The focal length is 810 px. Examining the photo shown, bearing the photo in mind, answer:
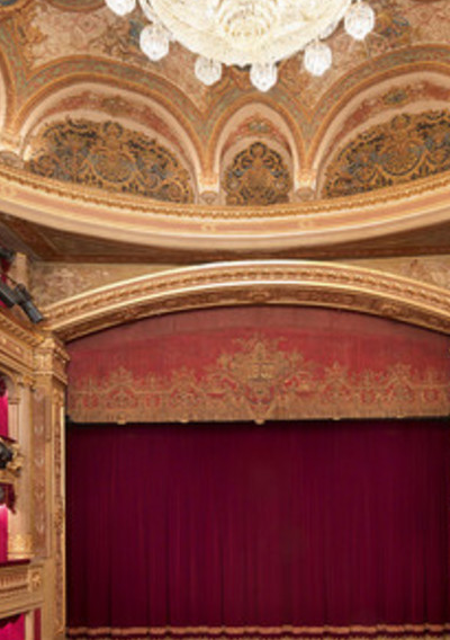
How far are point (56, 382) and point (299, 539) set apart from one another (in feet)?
18.6

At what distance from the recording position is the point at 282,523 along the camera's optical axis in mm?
15959

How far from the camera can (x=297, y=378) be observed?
14846 millimetres

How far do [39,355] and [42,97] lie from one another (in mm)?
4254

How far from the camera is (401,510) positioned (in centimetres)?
1572

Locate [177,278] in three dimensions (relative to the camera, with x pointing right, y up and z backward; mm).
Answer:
(-821, 706, -14087)

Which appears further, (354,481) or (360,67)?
(354,481)

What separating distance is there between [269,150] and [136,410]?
5.31 metres

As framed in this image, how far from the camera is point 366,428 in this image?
1598cm

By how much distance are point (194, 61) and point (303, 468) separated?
26.0 feet

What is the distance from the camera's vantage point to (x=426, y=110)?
13.6 m

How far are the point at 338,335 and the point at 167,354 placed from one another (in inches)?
126

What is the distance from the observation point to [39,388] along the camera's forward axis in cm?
1392

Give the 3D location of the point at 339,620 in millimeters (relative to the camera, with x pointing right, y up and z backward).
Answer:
(2172, -5702, -15236)

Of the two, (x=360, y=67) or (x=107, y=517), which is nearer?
(x=360, y=67)

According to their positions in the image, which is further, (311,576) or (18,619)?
(311,576)

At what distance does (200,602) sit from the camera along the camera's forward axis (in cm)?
1560

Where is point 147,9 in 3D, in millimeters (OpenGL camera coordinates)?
(-619, 2502, -6629)

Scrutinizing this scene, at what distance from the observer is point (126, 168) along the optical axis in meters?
14.3

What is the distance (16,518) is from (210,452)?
4.33 m

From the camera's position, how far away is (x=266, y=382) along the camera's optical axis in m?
14.9
